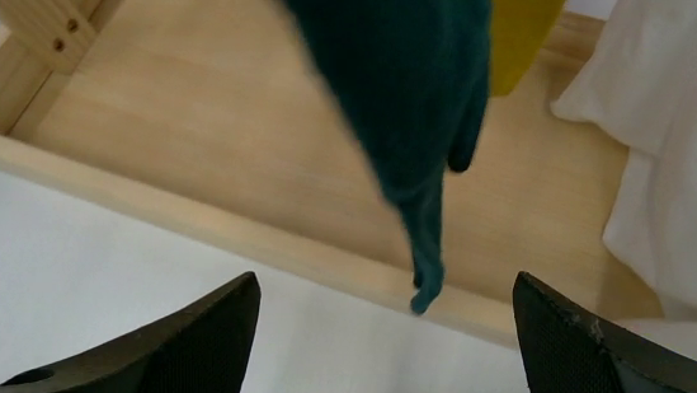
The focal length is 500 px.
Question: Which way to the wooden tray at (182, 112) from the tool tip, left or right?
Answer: left

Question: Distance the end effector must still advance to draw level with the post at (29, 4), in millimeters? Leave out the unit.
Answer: 275

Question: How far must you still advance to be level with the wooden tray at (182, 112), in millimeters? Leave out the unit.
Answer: 240

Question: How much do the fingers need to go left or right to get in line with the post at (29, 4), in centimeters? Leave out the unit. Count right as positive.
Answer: -26.8

